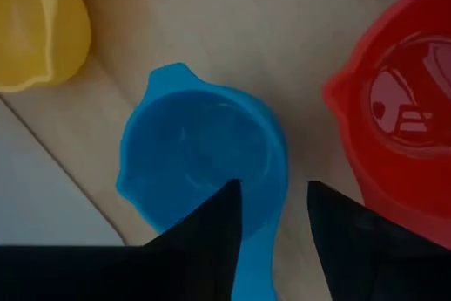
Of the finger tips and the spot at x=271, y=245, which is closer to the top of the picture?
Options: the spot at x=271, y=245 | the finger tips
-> the finger tips
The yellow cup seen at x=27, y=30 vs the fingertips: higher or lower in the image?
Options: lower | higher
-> higher
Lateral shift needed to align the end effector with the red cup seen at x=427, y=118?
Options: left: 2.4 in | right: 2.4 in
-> right: 2.4 in
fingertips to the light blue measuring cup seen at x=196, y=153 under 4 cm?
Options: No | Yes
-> No
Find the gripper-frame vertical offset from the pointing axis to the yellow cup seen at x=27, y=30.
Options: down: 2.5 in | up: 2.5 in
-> up: 2.5 in
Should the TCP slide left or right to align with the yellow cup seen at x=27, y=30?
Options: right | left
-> left
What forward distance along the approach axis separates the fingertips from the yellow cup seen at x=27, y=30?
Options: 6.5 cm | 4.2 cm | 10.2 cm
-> 6.5 cm
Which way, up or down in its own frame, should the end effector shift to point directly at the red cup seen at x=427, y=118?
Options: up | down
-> up
